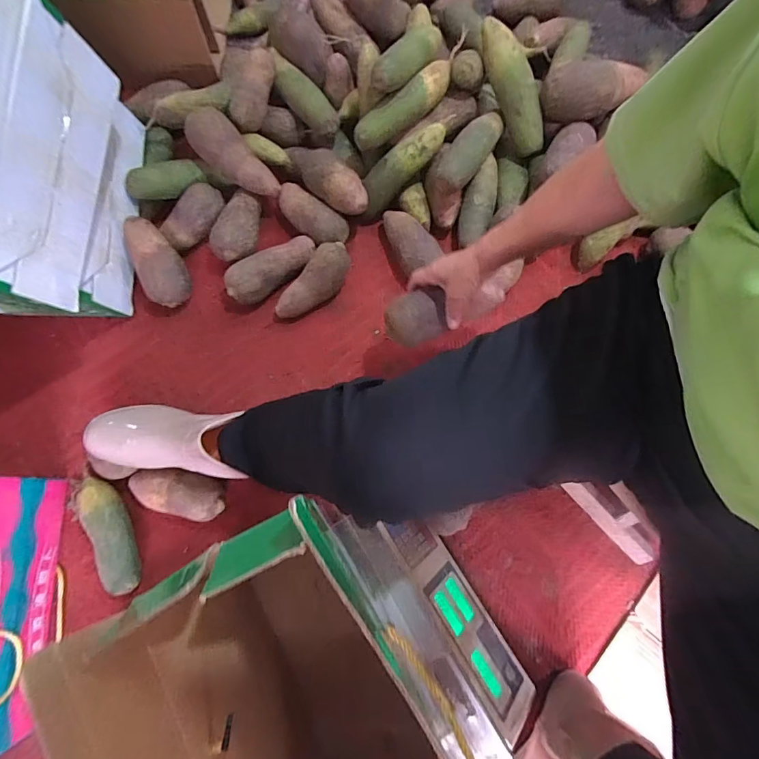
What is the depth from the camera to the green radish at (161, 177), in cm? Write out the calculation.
Opposite edges: (125, 186), (206, 175)
Actual size across the view ~ 14.0 cm
Apparent size = sqrt((206 - 125)**2 + (186 - 175)**2) = 82 px
Focal length ~ 420 px
Depth = focal length * actual size / apparent size = 420 * 14.0 / 82 = 71.7 cm
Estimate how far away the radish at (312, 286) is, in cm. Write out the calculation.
Opposite edges: (342, 243), (282, 320)
Actual size across the view ~ 16.7 cm
Apparent size = sqrt((342 - 282)**2 + (320 - 243)**2) = 98 px
Depth = focal length * actual size / apparent size = 420 * 16.7 / 98 = 71.6 cm
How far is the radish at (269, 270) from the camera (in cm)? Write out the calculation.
Opposite edges: (225, 292), (315, 246)
Actual size across the view ~ 17.2 cm
Apparent size = sqrt((315 - 225)**2 + (292 - 246)**2) = 101 px
Depth = focal length * actual size / apparent size = 420 * 17.2 / 101 = 71.5 cm
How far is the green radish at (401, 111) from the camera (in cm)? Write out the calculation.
Opposite edges: (356, 145), (450, 70)
Actual size across the view ~ 19.9 cm
Apparent size = sqrt((450 - 356)**2 + (145 - 70)**2) = 120 px
Depth = focal length * actual size / apparent size = 420 * 19.9 / 120 = 69.7 cm
